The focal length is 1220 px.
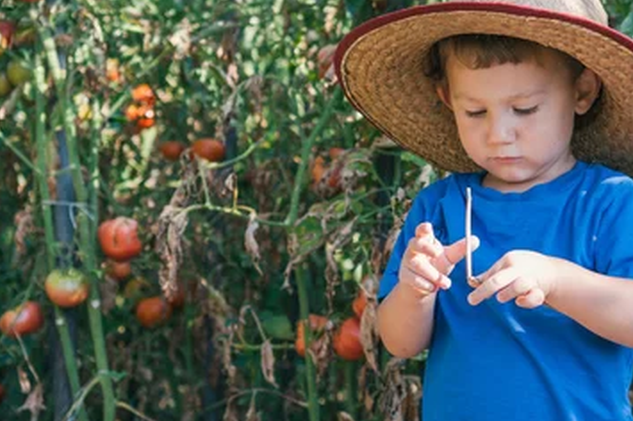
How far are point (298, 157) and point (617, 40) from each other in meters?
1.05

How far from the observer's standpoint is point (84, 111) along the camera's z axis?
7.70 ft

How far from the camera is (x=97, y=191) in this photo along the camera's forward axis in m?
2.31

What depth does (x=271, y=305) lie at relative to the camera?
254 cm

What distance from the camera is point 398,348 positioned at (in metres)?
1.41

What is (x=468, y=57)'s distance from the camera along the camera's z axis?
135 cm

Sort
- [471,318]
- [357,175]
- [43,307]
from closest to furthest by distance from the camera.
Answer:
1. [471,318]
2. [357,175]
3. [43,307]

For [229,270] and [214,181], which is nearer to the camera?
[214,181]

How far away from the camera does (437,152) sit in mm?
1607

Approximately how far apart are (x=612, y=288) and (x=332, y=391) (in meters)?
1.16

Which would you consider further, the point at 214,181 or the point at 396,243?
the point at 214,181

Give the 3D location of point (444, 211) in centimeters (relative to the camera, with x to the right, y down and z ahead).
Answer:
(15, 0, 144)

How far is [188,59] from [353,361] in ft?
2.27

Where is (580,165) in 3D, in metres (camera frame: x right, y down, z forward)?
(0.30, -0.05, 1.40)

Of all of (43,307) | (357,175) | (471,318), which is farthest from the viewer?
(43,307)

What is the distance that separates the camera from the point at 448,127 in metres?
1.58

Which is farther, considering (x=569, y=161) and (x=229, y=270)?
(x=229, y=270)

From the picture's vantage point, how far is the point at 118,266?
2386 mm

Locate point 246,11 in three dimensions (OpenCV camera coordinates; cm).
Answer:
(-14, -40, 246)

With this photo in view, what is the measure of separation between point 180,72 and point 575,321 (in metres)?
1.26

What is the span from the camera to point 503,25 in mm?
1300

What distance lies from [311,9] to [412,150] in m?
0.76

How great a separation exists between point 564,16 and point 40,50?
4.16 ft
